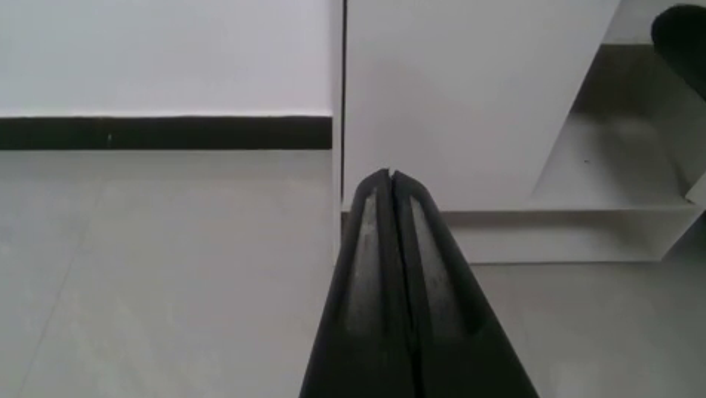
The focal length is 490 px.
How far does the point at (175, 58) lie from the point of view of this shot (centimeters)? Approx. 68.0 cm
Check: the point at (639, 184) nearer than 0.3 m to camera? No
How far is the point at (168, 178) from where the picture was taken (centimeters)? Approx. 75.2 cm
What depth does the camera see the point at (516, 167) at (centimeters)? Approx. 54.0 cm
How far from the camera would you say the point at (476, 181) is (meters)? Approx. 0.552 m
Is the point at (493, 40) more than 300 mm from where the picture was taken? Yes
